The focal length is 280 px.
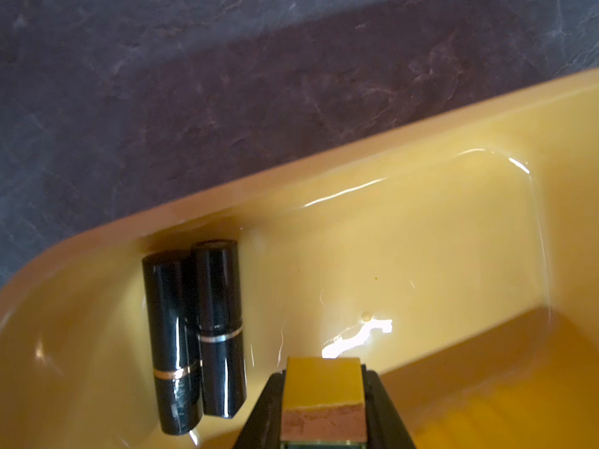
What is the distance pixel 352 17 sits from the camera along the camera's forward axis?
0.134 metres

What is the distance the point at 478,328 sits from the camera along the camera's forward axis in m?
0.159

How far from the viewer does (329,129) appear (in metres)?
0.141

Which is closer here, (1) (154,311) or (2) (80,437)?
(2) (80,437)

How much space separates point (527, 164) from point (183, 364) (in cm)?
19.4

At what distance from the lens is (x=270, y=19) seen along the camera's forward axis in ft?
0.434

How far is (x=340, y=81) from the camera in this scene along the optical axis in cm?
13.8

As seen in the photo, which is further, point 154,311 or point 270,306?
point 270,306

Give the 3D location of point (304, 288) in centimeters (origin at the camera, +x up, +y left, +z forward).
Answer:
(-3.1, -0.3, 14.9)

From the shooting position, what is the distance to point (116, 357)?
0.422ft

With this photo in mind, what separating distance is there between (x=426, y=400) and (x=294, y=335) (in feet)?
0.292

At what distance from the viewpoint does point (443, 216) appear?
0.147m

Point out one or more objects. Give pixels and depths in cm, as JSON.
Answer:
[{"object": "mustard-yellow storage box", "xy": [580, 91], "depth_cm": 7.8}, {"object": "square gold lipstick", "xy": [324, 386], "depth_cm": 8.1}]

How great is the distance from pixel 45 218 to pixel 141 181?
0.045m

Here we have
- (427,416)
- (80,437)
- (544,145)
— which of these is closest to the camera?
(80,437)

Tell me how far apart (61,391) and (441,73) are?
200mm

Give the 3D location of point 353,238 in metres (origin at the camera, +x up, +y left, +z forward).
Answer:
(-0.007, -0.028, 0.146)

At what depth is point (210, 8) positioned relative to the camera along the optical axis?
0.131m
